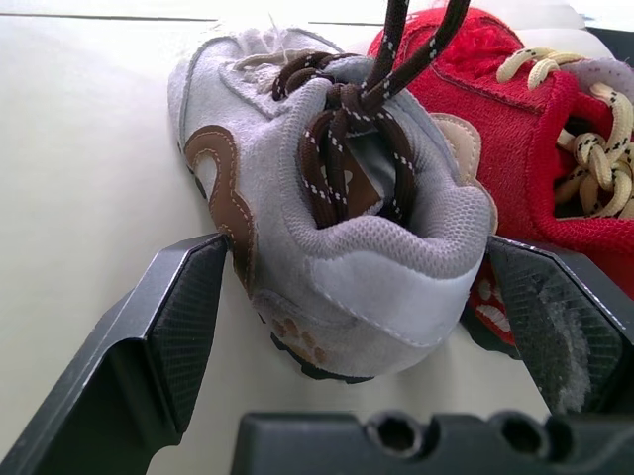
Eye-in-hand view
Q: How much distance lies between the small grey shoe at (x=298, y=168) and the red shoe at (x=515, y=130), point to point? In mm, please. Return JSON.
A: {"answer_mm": 64}
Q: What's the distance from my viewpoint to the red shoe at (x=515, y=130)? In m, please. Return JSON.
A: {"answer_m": 0.105}
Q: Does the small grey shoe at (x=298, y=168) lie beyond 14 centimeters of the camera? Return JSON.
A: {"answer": false}
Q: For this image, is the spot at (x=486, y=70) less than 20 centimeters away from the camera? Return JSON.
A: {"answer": true}
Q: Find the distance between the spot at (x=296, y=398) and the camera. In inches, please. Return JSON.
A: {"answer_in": 4.4}
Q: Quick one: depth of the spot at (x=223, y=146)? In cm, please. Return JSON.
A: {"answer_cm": 10.4}
